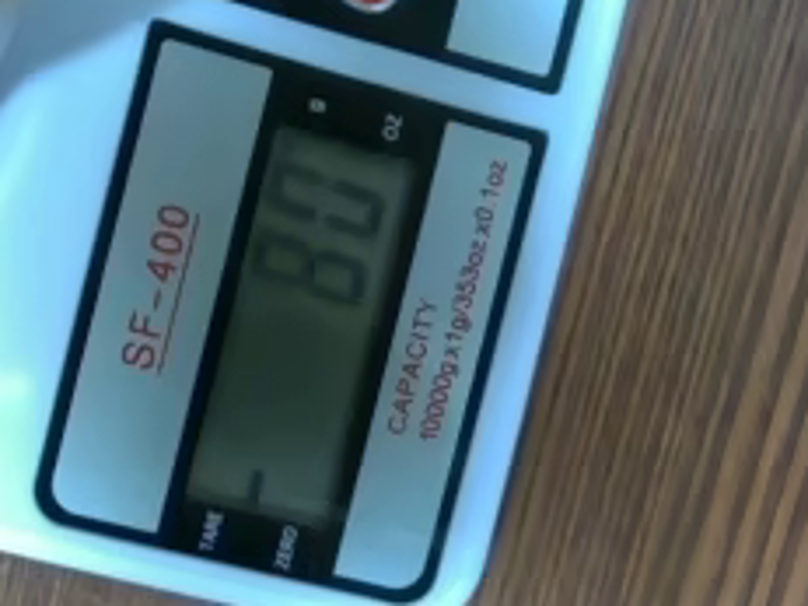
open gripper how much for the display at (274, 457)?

21 mm.

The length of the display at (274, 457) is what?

51 mm.

